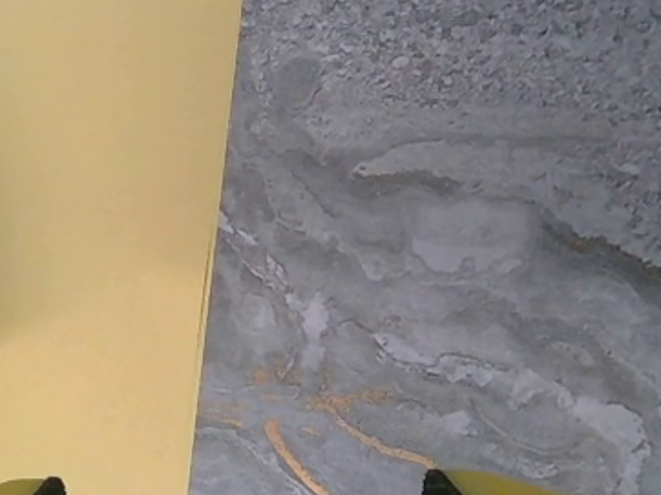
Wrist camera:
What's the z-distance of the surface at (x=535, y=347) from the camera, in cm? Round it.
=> 14 centimetres.
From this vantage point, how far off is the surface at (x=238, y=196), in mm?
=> 164 millimetres.
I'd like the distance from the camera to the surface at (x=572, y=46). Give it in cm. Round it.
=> 14 centimetres.
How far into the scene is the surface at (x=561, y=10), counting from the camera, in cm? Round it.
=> 14 centimetres.
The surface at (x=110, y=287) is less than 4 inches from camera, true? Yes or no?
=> No.
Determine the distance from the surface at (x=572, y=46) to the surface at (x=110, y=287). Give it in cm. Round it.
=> 11 centimetres.
